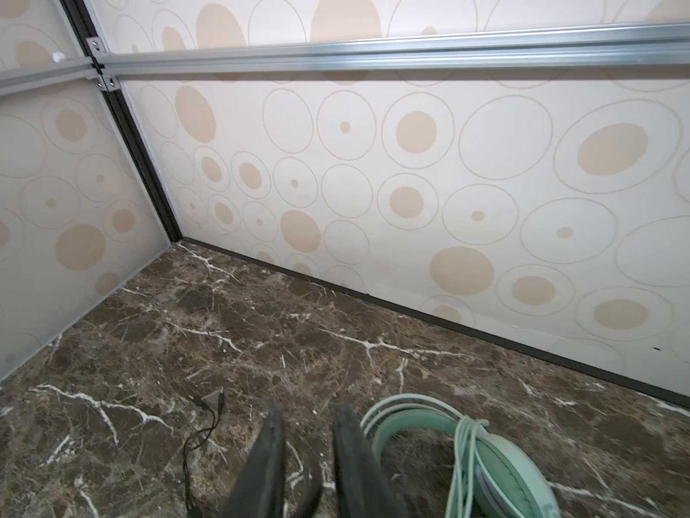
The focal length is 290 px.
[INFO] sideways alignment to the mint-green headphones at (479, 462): 19.1 cm to the right
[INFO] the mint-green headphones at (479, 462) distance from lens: 32.3 cm
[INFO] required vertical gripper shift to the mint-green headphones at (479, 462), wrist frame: 25.0 cm down
